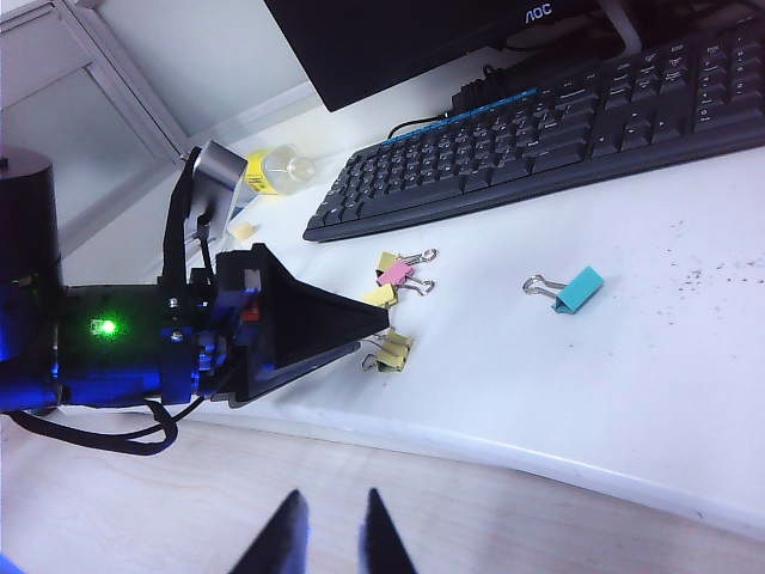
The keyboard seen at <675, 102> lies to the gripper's right.
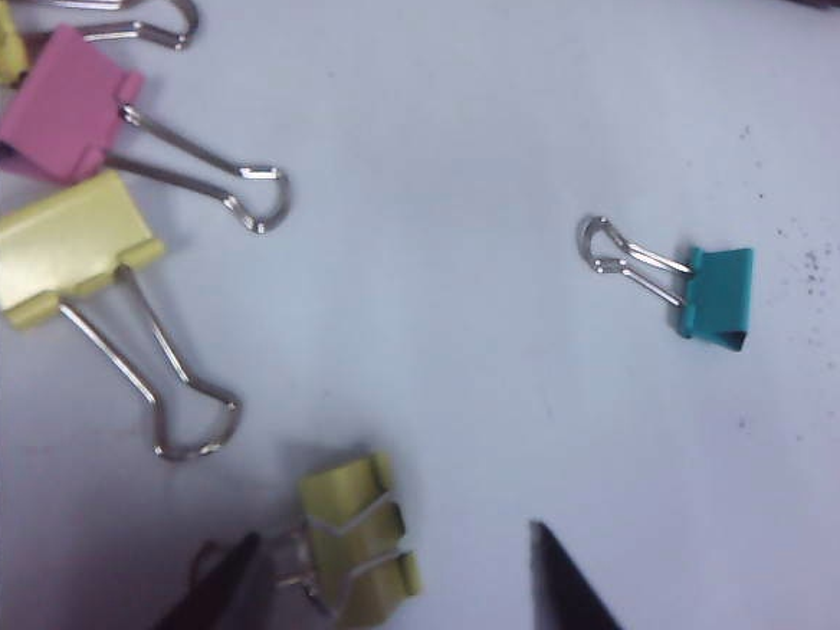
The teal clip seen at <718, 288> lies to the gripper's right.
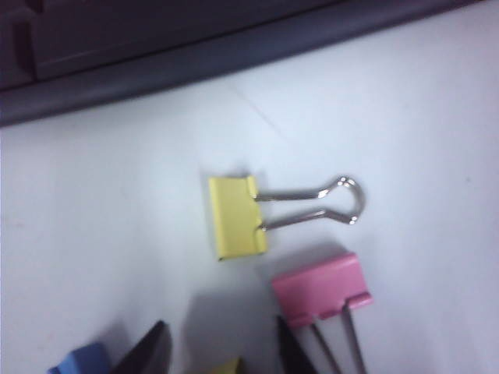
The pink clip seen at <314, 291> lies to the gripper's right.
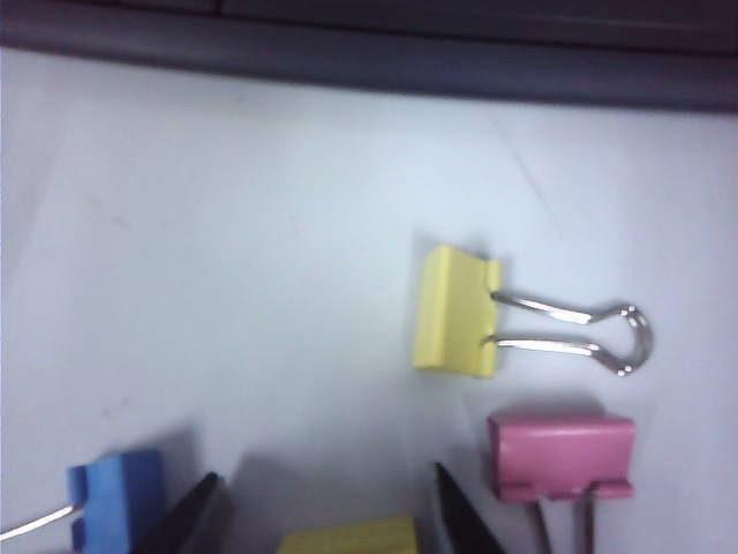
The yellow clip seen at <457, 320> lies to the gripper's right.
